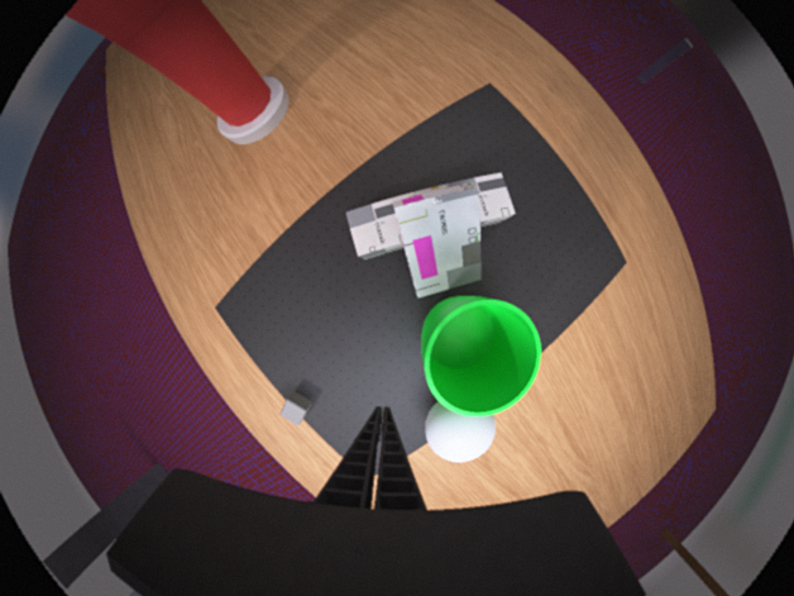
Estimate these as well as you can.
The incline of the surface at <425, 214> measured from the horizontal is 43°.
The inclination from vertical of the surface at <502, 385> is 1°.
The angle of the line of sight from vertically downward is 4°.
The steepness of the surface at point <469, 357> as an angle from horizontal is 1°.
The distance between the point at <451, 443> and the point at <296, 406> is 153mm.
